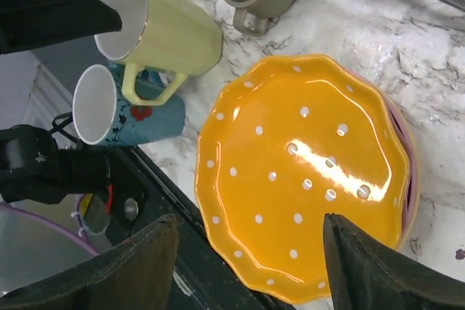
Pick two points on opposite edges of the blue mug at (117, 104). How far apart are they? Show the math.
Real span: about 11.9 cm
Opposite edges: (73, 103), (184, 108)
Span in pixels = sqrt((184 - 73)^2 + (108 - 103)^2) = 111 px
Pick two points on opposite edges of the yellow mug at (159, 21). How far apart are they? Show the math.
Real span: about 9.7 cm
Opposite edges: (109, 60), (188, 1)
Span in pixels = sqrt((188 - 109)^2 + (60 - 1)^2) = 99 px
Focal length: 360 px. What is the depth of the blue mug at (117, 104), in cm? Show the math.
Depth = focal length * real span / span in pixels = 360 * 11.9 / 111 = 38.6 cm
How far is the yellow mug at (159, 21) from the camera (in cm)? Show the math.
Depth = focal length * real span / span in pixels = 360 * 9.7 / 99 = 35.3 cm
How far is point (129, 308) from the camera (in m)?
0.10
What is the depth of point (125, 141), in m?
0.38
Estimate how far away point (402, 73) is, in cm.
29.3
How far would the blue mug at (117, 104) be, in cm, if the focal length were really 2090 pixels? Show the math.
Depth = focal length * real span / span in pixels = 2090 * 11.9 / 111 = 224.1 cm
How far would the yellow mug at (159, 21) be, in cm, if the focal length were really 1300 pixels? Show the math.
Depth = focal length * real span / span in pixels = 1300 * 9.7 / 99 = 127.4 cm
